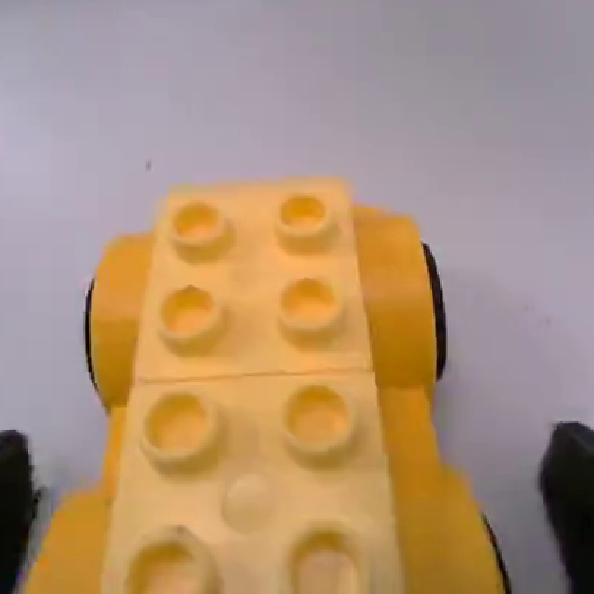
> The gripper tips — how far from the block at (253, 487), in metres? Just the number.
0.031
